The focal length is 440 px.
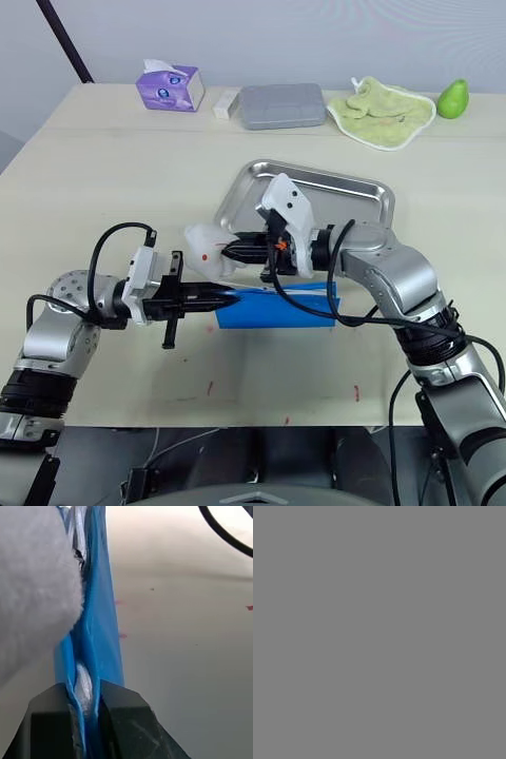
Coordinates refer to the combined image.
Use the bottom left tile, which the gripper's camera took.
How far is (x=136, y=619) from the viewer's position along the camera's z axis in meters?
0.258

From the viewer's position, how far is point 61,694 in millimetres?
80

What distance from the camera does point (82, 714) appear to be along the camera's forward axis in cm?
7.7

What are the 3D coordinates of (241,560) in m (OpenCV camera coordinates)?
(0.077, -0.050, 0.329)

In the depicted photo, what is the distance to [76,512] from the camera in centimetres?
11.9

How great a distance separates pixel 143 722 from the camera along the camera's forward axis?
75 mm

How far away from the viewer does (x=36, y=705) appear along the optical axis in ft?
0.246

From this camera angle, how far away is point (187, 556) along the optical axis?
0.329 m

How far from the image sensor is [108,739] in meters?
0.071

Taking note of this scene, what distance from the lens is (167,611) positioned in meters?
0.268
